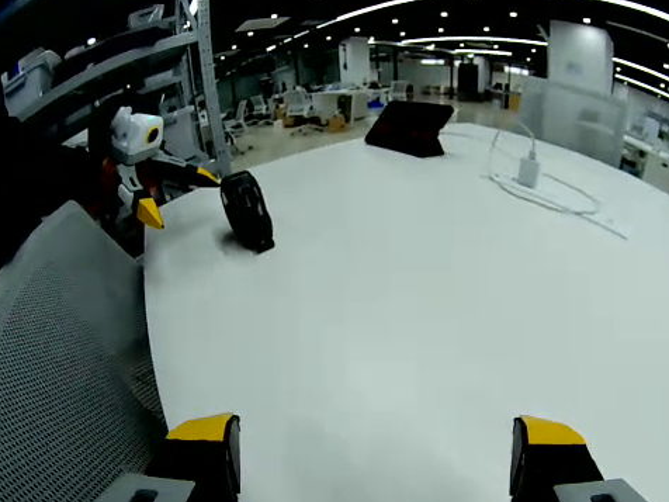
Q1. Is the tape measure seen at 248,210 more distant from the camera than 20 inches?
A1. No

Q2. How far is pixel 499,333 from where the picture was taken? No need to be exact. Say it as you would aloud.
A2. Eight inches

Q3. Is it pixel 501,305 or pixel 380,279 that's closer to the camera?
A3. Pixel 501,305

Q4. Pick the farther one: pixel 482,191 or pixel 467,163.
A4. Pixel 467,163

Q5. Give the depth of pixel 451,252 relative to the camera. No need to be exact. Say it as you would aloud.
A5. Twelve inches

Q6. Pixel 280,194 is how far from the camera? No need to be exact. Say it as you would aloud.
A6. Twenty inches

